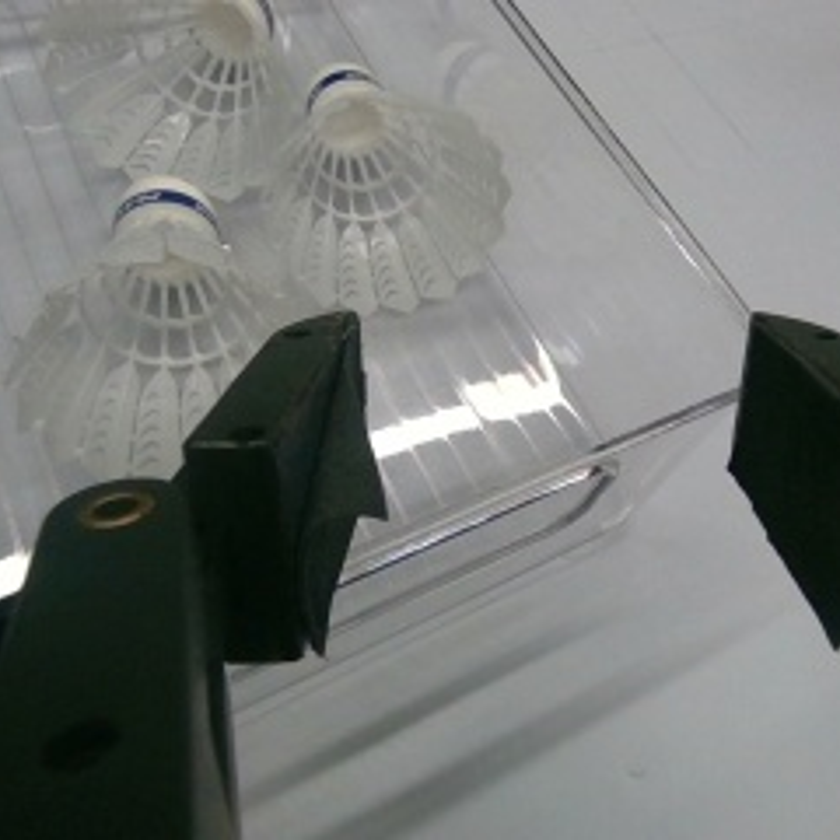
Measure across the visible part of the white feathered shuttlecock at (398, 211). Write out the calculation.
Physical span: about 6.3 cm
Endpoints: (282, 158), (485, 252)
Apparent span = sqrt((485 - 282)^2 + (252 - 158)^2) = 224 px
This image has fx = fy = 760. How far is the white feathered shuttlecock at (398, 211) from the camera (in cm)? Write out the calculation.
Distance from the camera = focal length * physical span / apparent span = 760 * 6.3 / 224 = 21.4 cm
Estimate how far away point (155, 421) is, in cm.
19.3
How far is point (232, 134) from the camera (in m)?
0.236
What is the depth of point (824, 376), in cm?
9.2
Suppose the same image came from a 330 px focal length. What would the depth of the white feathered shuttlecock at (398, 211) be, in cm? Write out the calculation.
Distance from the camera = focal length * physical span / apparent span = 330 * 6.3 / 224 = 9.3 cm
